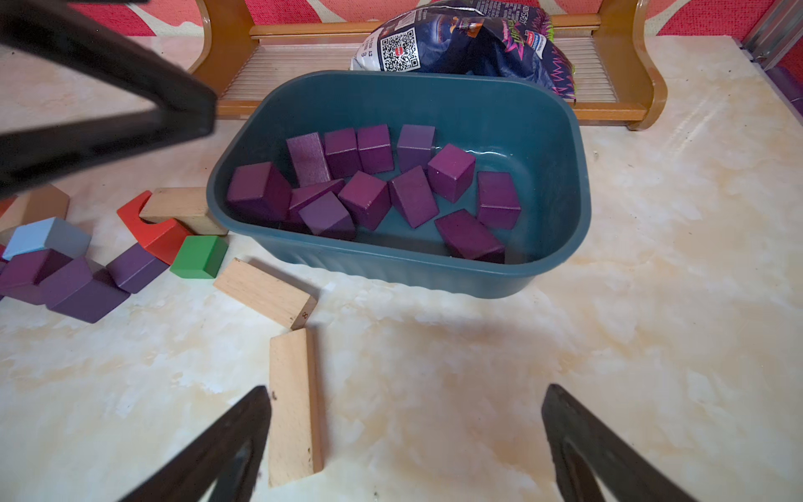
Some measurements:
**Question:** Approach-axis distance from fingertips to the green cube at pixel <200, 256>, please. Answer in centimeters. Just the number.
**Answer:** 13.2

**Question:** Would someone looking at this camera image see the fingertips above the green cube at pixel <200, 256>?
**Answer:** no

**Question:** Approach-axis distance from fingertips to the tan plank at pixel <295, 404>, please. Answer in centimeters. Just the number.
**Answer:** 4.5

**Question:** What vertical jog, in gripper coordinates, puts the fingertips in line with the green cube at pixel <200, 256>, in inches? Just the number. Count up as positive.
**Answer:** -0.9

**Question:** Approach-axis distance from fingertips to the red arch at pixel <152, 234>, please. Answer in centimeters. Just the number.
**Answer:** 13.7

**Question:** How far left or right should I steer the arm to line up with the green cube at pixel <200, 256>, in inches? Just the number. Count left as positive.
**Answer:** 6.5

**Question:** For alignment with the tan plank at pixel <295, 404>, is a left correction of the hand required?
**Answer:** yes

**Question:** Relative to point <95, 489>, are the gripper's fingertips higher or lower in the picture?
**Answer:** higher

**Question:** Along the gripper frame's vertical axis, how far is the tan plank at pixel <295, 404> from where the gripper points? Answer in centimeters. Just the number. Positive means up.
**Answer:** -6.7

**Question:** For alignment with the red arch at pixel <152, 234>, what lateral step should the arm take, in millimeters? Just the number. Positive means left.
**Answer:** 201

